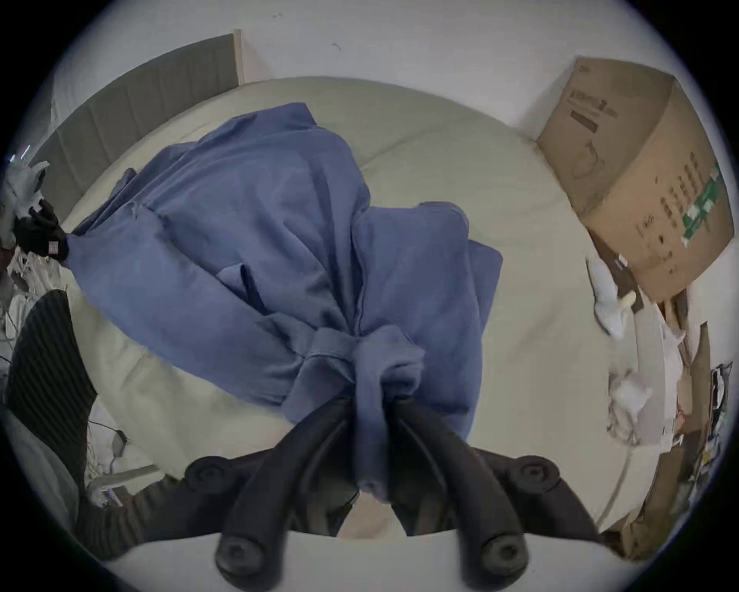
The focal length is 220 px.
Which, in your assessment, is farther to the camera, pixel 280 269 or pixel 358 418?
pixel 280 269

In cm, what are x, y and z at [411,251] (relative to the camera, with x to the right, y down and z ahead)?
(2.9, -3.1, 14.7)

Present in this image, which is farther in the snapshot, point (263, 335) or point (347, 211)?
point (347, 211)

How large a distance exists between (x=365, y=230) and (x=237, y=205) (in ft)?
0.427

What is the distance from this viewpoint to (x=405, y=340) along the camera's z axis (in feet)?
0.424

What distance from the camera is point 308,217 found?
17.3 centimetres

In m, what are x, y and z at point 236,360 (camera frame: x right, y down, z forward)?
(-0.085, 0.041, 0.120)

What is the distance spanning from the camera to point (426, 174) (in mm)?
255

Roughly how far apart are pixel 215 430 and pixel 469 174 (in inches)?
16.52

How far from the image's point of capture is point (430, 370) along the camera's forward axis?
5.08 inches

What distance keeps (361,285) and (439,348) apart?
0.219 feet

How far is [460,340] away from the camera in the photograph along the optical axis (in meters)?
0.133

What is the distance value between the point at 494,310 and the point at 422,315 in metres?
0.087

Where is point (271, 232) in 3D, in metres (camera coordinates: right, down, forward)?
(-0.078, -0.051, 0.159)

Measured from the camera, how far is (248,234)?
15.8 centimetres

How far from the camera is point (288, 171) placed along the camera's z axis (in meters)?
0.197

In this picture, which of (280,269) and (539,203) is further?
(539,203)

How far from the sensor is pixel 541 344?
0.167 m

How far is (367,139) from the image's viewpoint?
0.285m

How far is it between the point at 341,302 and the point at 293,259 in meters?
0.048

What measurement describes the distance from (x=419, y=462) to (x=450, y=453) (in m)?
0.012

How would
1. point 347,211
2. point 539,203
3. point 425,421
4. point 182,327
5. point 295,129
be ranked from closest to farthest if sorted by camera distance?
point 425,421 → point 182,327 → point 347,211 → point 295,129 → point 539,203

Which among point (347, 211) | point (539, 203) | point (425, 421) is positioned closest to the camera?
point (425, 421)
